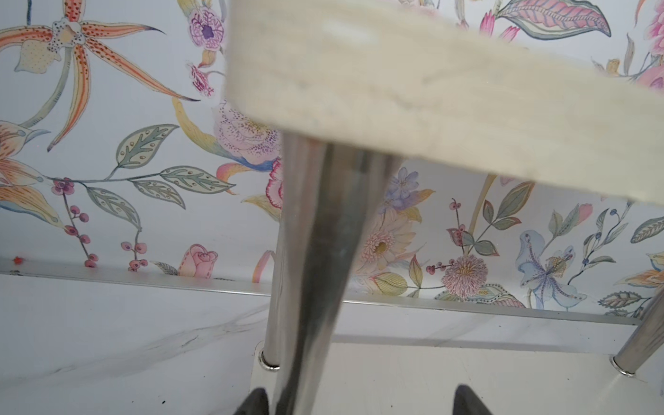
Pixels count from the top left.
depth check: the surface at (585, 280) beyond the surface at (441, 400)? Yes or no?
Yes
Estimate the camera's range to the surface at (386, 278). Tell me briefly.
I'd estimate 0.547 m.
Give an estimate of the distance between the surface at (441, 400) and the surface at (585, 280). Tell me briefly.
Just about 0.497 m.
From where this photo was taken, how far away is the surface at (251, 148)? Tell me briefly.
Approximately 0.439 m.
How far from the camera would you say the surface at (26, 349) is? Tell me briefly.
I'd estimate 0.357 m.
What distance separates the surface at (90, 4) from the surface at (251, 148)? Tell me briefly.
It's about 0.200 m.
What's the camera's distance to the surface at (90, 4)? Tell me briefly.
Roughly 0.362 m.
